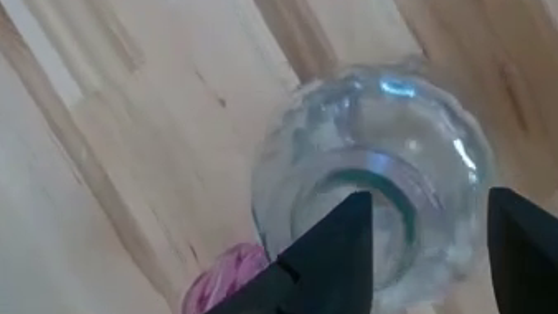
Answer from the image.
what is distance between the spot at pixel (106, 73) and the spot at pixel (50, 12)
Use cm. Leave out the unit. 3.2
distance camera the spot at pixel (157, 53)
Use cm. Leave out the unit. 21.3
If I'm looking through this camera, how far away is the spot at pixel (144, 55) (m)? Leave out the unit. 0.214
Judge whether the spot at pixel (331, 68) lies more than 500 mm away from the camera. no
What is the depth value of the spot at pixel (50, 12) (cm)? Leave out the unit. 22.2
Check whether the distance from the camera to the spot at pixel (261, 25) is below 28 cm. yes
